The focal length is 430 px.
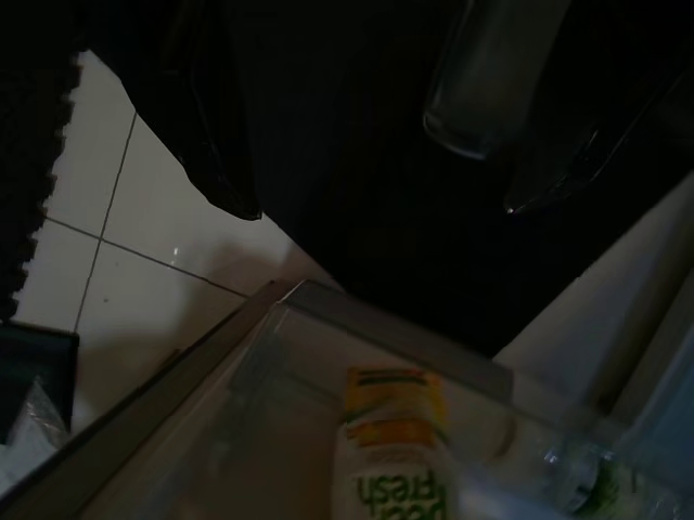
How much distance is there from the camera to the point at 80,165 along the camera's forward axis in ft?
2.236

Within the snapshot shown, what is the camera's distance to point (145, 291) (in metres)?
0.707

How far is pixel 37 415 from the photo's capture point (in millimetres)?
392

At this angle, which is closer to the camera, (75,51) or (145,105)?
(145,105)

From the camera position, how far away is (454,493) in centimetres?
19.5

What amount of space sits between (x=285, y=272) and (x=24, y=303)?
446 millimetres

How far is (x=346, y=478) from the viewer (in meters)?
0.199

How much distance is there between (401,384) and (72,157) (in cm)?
66.0

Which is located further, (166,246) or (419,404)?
(166,246)

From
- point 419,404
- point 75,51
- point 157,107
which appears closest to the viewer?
point 157,107

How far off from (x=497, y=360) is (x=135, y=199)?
625mm

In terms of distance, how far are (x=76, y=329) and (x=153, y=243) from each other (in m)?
0.205

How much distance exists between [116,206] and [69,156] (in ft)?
0.344

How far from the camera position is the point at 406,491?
189 mm

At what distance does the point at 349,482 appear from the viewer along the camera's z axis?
0.196 meters

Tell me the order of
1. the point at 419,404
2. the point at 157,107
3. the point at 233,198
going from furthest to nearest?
the point at 419,404 → the point at 233,198 → the point at 157,107

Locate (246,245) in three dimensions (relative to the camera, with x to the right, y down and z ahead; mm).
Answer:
(-156, -39, 684)

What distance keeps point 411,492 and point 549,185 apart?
0.150 metres

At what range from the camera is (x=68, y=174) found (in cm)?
68.5

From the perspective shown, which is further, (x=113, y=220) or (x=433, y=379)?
(x=113, y=220)

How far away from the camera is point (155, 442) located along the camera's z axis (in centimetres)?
21.7

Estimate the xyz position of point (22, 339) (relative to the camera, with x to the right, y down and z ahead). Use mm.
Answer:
(-529, 112, 710)

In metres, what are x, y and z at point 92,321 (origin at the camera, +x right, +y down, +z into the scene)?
(-0.421, 0.084, 0.722)
